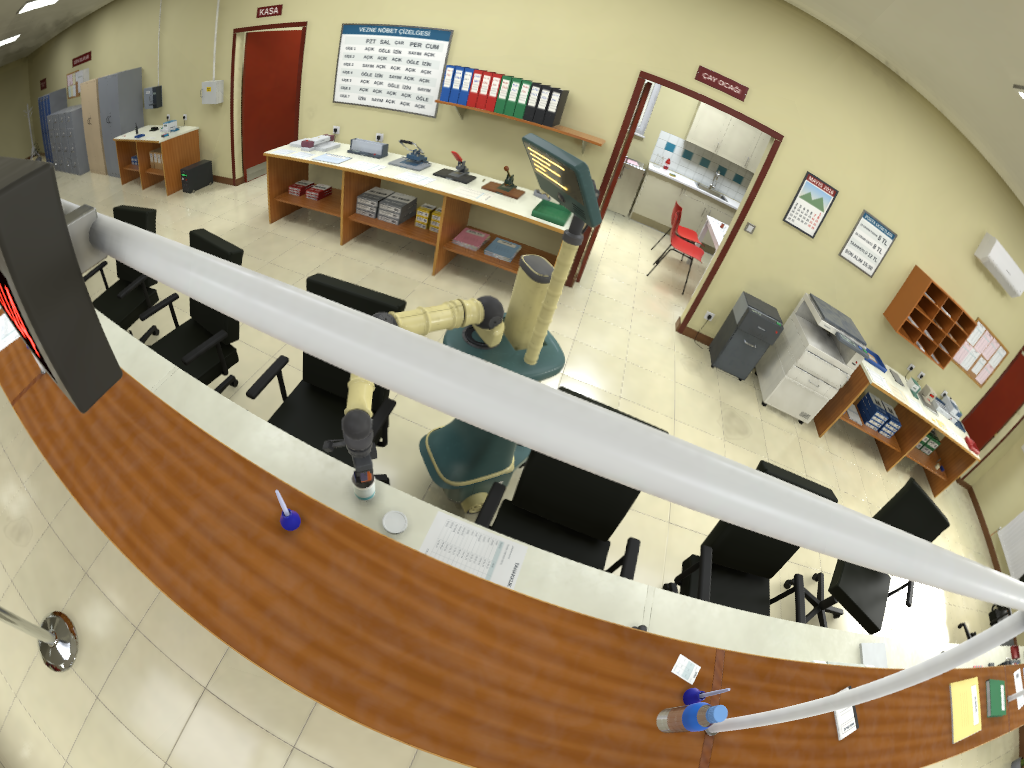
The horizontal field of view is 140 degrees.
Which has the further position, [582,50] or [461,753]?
[582,50]

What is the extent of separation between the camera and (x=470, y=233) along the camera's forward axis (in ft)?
11.683

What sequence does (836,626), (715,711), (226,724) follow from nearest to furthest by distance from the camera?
1. (715,711)
2. (226,724)
3. (836,626)

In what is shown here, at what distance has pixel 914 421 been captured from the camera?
2.955 metres

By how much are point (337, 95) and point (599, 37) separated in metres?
2.539

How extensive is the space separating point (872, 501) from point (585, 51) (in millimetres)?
4665

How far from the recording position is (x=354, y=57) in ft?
9.536

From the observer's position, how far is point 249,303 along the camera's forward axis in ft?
0.487

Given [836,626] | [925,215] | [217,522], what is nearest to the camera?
[217,522]

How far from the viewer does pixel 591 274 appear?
4.229m

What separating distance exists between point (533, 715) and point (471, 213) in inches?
152.25

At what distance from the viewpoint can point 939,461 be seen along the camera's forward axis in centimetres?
316.6

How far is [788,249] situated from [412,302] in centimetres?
323.7

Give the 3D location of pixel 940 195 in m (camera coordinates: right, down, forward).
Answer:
(3.748, -1.649, 1.987)

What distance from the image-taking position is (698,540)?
2222 mm

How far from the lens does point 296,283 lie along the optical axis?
3.046 metres

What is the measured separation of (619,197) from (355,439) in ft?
19.525

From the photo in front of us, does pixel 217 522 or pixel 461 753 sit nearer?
pixel 461 753

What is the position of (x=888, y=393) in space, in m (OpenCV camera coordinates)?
(3.361, 0.085, 2.666)

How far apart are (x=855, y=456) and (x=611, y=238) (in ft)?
12.939

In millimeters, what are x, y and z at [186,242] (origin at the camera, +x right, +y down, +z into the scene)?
(-3282, -1427, 3153)

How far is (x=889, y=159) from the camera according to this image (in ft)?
6.814

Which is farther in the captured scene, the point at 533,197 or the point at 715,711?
the point at 533,197
